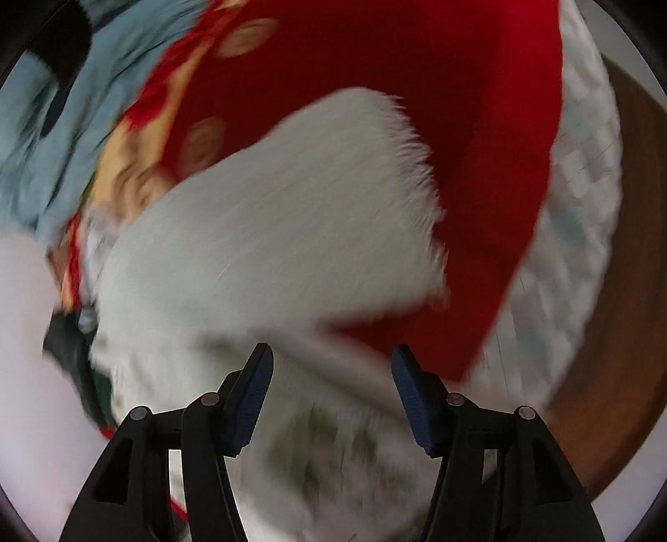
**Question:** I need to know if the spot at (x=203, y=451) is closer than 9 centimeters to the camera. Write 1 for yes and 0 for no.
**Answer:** 1

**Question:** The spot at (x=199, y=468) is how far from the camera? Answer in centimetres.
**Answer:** 4.2

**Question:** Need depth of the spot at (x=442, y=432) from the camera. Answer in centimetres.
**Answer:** 5.9

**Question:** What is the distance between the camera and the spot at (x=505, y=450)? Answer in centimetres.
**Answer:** 5.1

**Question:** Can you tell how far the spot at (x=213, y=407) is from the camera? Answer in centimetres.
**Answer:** 6.4

